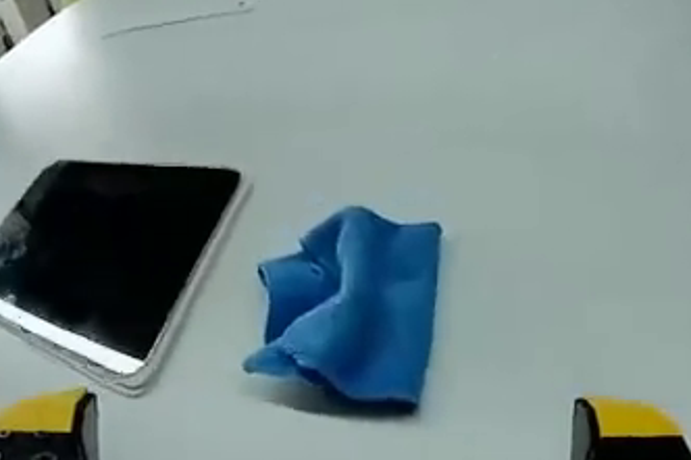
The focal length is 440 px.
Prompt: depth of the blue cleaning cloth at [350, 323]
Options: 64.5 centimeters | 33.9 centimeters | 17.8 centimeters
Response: 17.8 centimeters

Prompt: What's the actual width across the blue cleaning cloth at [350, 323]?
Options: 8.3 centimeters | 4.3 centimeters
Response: 8.3 centimeters

